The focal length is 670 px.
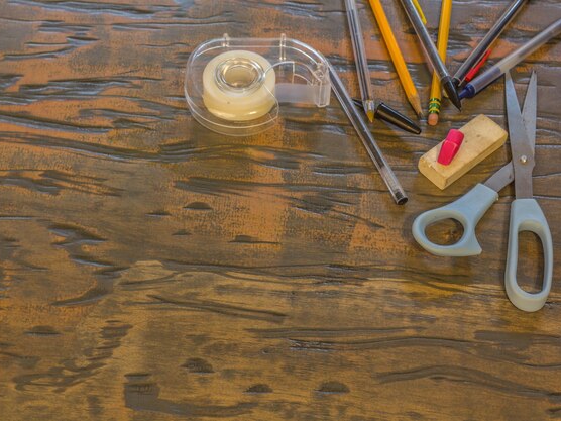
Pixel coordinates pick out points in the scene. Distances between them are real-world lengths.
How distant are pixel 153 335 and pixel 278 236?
142 mm

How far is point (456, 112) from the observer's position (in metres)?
0.69

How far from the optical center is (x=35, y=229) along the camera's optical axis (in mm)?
611

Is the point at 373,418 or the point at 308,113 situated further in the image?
the point at 308,113

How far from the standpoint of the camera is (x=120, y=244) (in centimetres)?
60

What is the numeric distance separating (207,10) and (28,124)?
24cm

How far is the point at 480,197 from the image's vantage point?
0.62 meters

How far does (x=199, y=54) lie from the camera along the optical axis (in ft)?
2.32

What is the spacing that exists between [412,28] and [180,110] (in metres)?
0.28

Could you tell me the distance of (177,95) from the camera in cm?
69

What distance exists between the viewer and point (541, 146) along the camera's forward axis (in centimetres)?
66

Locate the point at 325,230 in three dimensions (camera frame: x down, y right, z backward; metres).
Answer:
(0.02, 0.04, -0.62)

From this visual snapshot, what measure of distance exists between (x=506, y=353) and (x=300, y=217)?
0.70ft

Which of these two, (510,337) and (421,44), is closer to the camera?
(510,337)

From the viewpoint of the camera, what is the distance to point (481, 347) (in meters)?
0.56

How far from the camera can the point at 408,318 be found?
576 mm

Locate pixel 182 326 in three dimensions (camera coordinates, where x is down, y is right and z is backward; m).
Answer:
(0.10, -0.08, -0.57)

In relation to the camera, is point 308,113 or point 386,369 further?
point 308,113

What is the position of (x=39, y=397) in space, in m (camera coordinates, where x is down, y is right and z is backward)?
(0.15, -0.20, -0.54)

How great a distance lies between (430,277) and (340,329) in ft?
0.31

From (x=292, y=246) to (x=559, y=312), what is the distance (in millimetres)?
238
